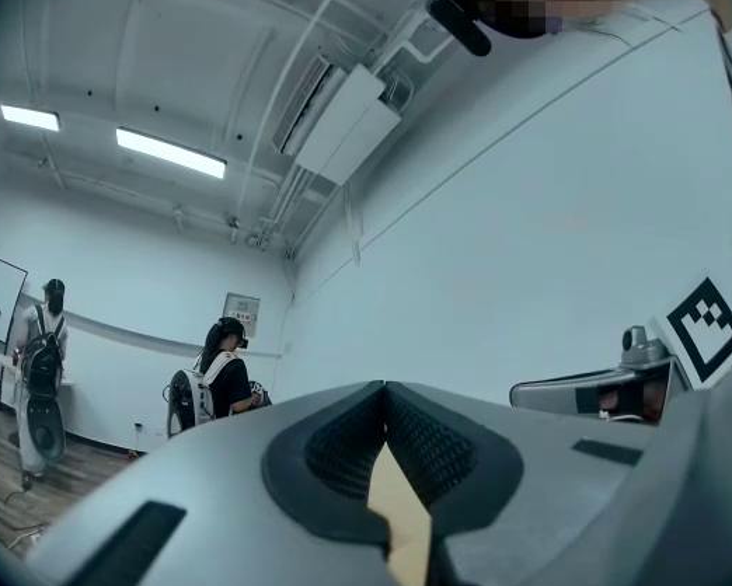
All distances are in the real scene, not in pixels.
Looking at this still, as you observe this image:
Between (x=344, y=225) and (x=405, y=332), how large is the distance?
57.05 inches

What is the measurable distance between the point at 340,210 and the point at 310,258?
84.1cm

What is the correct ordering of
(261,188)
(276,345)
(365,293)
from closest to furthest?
1. (365,293)
2. (261,188)
3. (276,345)

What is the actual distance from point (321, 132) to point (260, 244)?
210.7 cm

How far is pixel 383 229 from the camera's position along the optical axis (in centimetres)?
154.3

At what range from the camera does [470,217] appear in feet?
3.093

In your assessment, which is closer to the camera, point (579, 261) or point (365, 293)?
point (579, 261)

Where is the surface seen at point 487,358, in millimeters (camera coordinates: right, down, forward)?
(486, 272, 766)

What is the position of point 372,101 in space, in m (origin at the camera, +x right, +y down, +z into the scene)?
(0.020, -1.393, 1.206)

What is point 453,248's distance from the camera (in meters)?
1.002

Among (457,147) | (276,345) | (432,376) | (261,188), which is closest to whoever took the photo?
(432,376)

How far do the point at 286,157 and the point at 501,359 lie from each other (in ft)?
8.779

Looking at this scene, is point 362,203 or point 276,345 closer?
point 362,203

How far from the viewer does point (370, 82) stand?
1.073 metres

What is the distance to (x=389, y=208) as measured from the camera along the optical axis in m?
1.608

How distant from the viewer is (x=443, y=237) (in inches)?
42.08

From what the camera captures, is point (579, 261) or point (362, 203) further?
point (362, 203)

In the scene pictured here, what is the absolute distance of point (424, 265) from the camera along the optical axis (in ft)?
3.784

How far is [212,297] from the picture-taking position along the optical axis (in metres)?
2.530

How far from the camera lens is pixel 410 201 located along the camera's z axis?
135.2cm

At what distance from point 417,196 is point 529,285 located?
0.930 meters

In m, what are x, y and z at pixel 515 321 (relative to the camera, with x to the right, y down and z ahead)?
(0.568, 0.119, 0.699)

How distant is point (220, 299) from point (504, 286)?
10.210 feet
